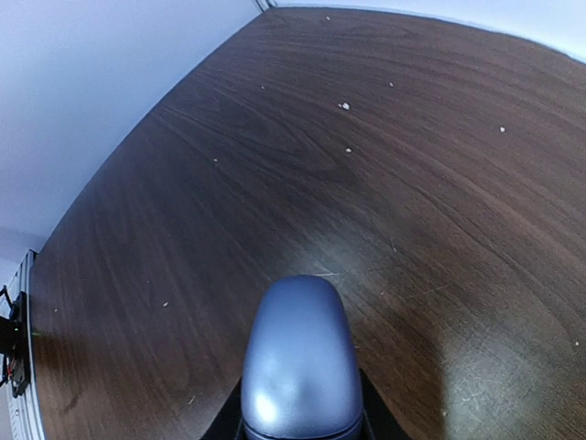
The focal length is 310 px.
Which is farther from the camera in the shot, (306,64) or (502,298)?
(306,64)

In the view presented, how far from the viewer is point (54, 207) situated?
1.548 feet

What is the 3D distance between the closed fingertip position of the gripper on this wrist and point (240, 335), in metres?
0.120

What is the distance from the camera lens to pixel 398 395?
14.3 centimetres

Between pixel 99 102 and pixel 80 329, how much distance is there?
39.2 cm

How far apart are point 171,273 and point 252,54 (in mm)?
333

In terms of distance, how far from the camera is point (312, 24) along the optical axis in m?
0.390

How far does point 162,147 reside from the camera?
0.386 meters

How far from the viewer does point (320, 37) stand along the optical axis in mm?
360

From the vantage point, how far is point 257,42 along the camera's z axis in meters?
0.431

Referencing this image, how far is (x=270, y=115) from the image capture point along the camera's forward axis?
311mm

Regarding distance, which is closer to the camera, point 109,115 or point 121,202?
point 121,202

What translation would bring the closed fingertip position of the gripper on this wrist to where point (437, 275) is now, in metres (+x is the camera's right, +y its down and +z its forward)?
(0.080, -0.021, 0.075)

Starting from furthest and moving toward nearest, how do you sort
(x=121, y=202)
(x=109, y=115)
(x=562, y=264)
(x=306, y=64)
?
(x=109, y=115), (x=121, y=202), (x=306, y=64), (x=562, y=264)

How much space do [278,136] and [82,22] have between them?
1.425 feet

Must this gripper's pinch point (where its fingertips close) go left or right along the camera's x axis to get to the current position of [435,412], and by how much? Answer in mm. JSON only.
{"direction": "right", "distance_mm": 71}

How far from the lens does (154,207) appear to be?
32.1 cm

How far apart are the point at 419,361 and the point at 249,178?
0.203 m

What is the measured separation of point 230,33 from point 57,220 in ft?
1.665

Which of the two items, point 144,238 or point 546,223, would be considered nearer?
point 546,223

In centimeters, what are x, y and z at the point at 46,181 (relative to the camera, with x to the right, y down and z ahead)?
(-46.6, -6.7, 44.2)

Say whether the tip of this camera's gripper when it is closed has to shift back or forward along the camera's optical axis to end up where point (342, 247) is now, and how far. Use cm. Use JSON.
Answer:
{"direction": "forward", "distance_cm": 11.1}

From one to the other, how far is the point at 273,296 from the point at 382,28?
0.352 metres

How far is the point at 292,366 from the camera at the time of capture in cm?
6.9

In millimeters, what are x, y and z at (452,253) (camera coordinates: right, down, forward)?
(93, 21, 169)

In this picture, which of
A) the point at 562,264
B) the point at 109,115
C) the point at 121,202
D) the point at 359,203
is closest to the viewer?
the point at 562,264

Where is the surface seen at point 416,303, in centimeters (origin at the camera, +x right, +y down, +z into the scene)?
(6.8, 4.9, 16.4)
